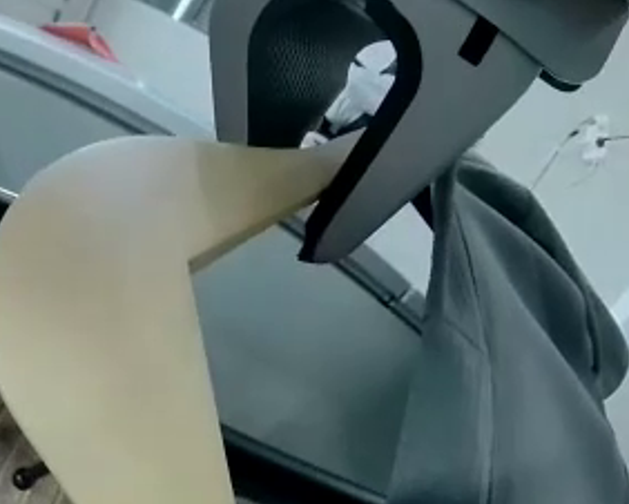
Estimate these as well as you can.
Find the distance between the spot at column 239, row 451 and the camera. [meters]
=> About 0.214 m.
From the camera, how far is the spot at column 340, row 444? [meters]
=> About 0.728 m.
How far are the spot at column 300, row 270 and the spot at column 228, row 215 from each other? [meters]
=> About 0.438 m.
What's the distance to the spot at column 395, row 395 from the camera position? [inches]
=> About 26.9 in.
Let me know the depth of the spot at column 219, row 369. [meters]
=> About 0.568 m.
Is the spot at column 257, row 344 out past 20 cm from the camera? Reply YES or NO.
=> YES.
